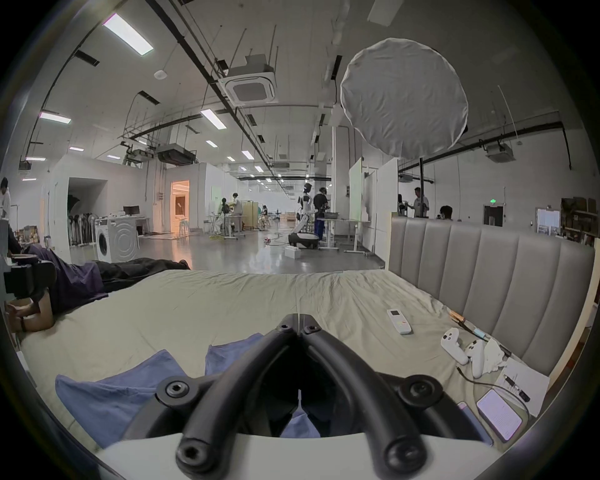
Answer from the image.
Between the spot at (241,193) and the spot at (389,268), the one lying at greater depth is the spot at (241,193).
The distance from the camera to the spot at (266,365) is 6 centimetres.
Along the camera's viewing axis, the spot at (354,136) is 561 centimetres out.
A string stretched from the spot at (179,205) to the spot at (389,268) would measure 805 centimetres.
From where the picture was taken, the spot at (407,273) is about 85 centimetres away.
